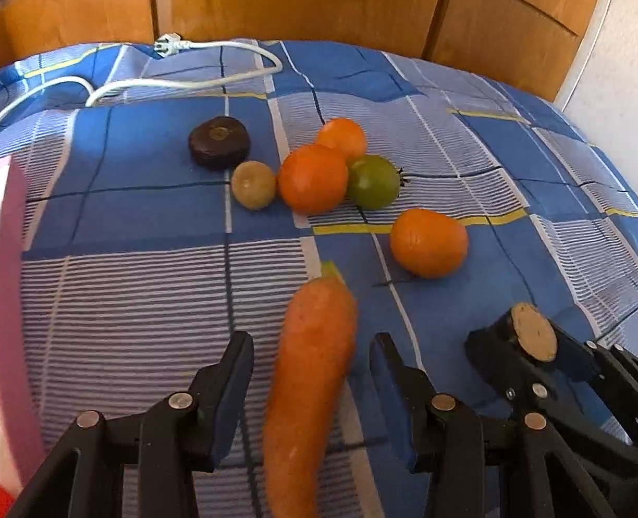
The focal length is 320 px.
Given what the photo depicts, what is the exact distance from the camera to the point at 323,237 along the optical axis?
169 mm

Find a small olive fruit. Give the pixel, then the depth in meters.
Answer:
(253, 184), 0.162 meters

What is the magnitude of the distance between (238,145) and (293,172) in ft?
0.16

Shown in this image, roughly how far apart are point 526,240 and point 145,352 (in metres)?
0.24

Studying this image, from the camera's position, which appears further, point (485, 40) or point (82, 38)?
point (485, 40)

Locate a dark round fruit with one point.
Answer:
(219, 143)

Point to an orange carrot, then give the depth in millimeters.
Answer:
(308, 387), 101 millimeters

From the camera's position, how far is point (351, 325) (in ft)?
0.38

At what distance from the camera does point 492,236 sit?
189mm

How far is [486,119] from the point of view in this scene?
29.9 cm

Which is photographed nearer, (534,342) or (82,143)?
(534,342)

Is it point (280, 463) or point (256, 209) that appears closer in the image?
point (280, 463)

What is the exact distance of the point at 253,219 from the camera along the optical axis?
0.555 feet

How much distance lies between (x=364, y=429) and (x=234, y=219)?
121 mm

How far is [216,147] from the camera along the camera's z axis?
0.18 meters

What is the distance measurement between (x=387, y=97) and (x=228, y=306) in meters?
0.24

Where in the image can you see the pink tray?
[8,283]

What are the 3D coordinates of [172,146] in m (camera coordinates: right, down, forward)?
(-0.100, -0.077, 0.193)

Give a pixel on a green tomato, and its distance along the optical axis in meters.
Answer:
(373, 182), 0.170 meters

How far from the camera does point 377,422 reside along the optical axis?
114 mm

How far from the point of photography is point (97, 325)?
0.385 feet

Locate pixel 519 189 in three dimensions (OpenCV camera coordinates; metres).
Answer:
(0.171, -0.059, 0.230)
